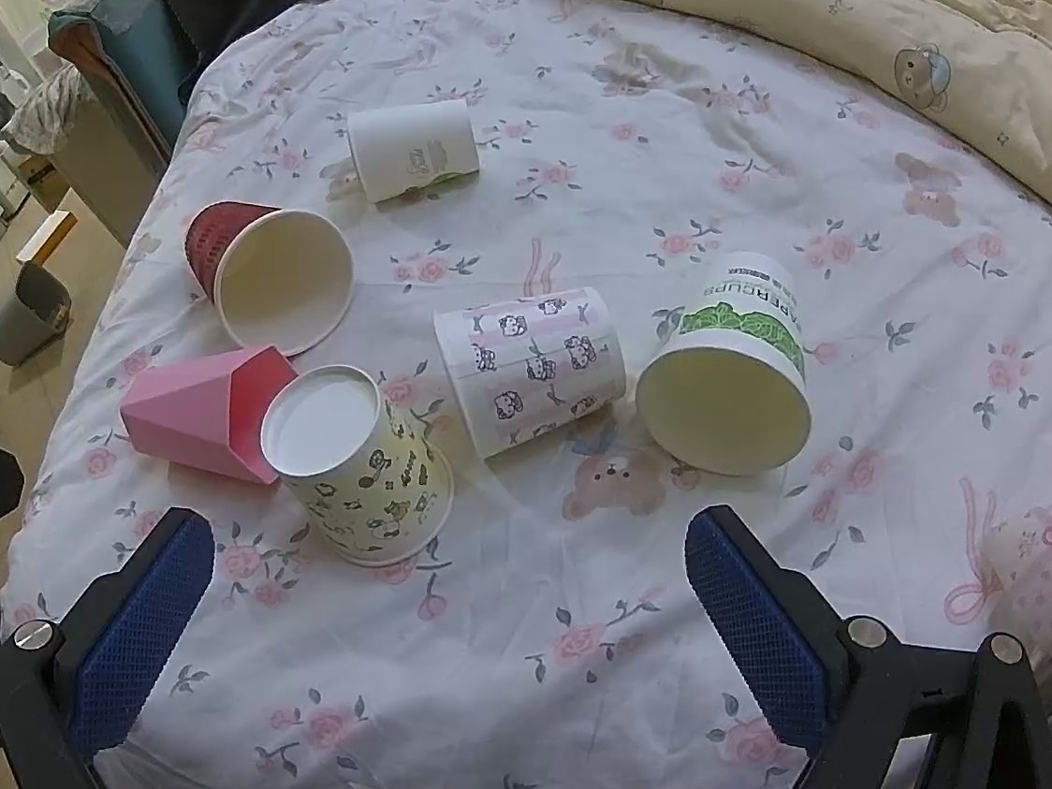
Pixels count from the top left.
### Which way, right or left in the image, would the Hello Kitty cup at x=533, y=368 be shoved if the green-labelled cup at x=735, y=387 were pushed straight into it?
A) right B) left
B

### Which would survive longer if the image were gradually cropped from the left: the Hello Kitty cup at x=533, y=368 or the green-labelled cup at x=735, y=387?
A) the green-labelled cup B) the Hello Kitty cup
A

